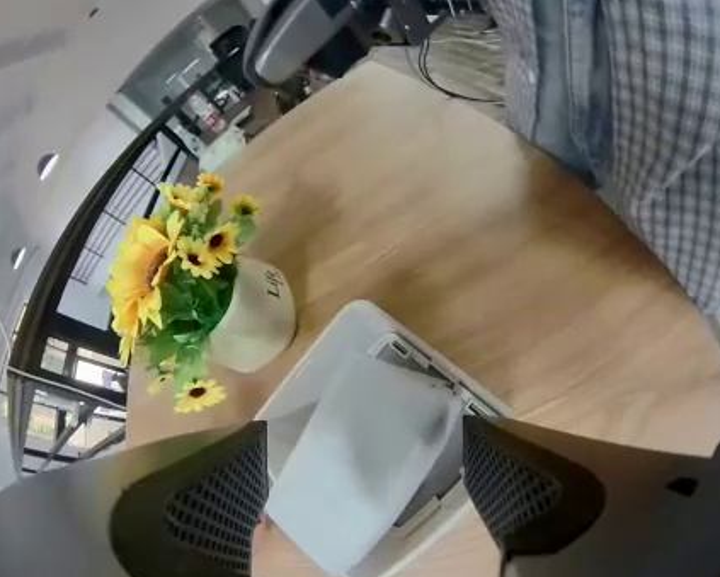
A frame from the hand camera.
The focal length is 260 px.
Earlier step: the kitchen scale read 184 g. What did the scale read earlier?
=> The scale read 184 g.
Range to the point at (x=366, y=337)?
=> around 165mm
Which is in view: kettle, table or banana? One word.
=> Table
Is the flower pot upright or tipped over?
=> The flower pot is upright.
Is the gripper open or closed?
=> The gripper is open.
